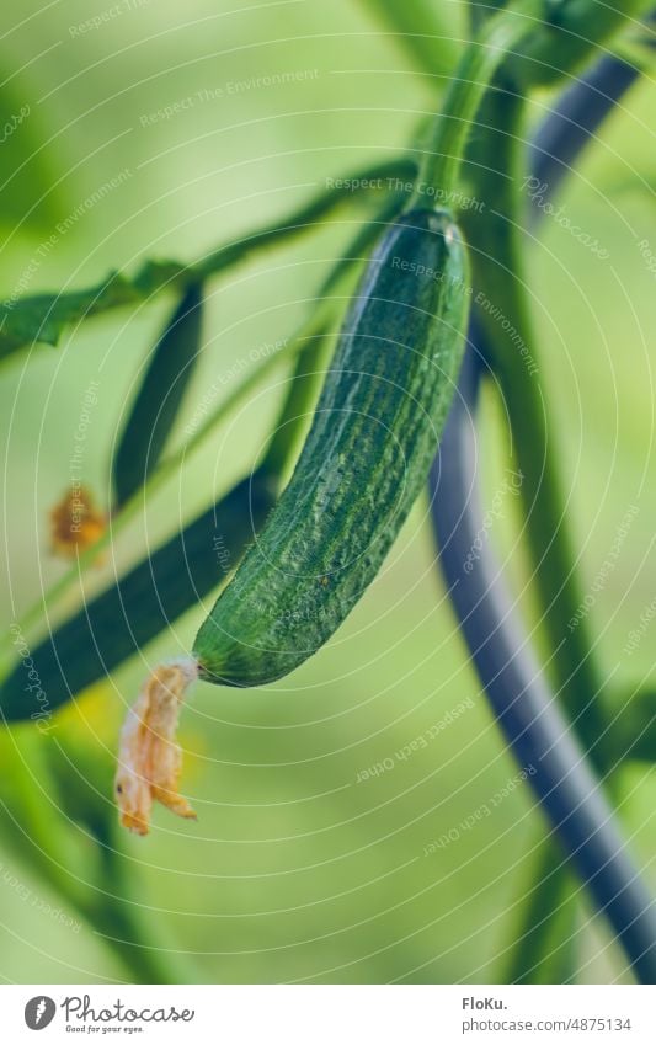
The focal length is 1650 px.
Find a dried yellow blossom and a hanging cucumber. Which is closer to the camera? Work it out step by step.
Dried yellow blossom: at (153, 747), depth ≈ 28.2 cm
Hanging cucumber: at (323, 500), depth ≈ 25.4 cm
Comparison: 25.4 < 28.2
Answer: hanging cucumber
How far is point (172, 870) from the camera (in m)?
0.322
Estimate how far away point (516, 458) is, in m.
0.302
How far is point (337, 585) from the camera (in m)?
0.255
